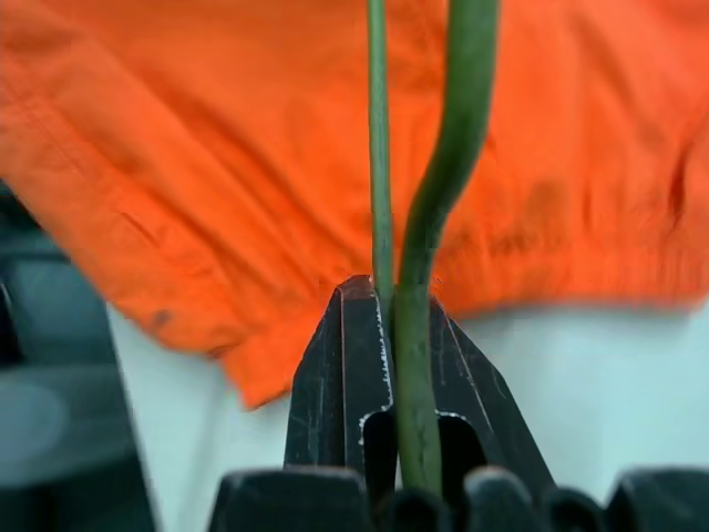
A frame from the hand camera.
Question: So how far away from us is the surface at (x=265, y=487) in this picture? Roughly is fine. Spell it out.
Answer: Forty-seven millimetres.

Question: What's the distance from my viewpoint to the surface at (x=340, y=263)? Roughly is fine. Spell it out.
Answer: One hundred ninety-five millimetres.

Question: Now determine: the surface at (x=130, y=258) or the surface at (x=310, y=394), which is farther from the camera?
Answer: The surface at (x=130, y=258).

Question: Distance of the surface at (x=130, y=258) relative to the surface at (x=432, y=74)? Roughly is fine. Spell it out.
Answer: One hundred sixty-two millimetres.

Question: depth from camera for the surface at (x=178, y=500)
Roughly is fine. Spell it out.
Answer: One hundred eighty-seven millimetres.

